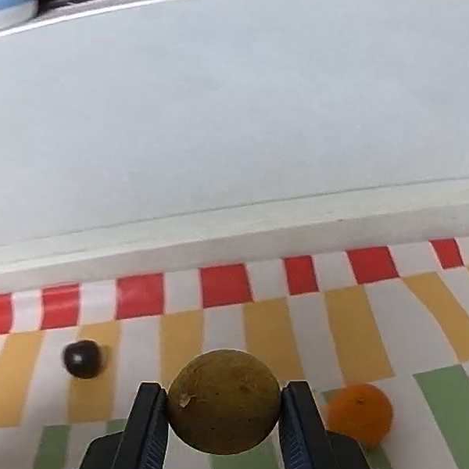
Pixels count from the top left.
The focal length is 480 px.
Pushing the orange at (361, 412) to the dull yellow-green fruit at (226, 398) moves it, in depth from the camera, closer
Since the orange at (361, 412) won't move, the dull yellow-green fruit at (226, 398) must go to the right in the image to meet it.
